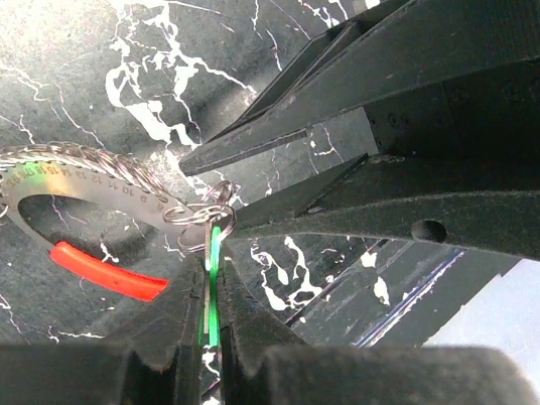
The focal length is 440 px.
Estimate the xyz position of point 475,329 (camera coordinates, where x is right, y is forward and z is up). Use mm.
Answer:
(197, 444, -124)

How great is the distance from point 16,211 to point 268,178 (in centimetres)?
15.4

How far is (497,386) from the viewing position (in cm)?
3.4

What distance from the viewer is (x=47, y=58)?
8.37 inches

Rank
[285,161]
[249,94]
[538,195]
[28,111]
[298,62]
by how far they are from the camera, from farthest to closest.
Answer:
[285,161] > [249,94] > [28,111] > [298,62] > [538,195]

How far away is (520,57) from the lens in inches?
3.72

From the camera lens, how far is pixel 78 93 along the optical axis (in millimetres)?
223

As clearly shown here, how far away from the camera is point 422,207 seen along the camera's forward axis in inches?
5.11

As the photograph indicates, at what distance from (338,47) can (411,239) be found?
6.7 centimetres

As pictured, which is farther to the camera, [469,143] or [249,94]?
[249,94]

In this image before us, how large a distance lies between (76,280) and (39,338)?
0.04 meters

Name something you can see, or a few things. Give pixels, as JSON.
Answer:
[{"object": "keyring", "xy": [70, 180]}]

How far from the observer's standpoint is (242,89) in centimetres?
26.9

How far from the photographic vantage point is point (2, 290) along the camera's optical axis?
0.23 m

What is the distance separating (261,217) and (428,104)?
0.07 m

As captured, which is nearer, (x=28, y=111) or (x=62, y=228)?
(x=28, y=111)

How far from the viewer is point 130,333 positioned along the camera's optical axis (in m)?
0.08

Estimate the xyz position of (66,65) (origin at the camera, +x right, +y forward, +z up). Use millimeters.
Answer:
(-106, 218, 72)
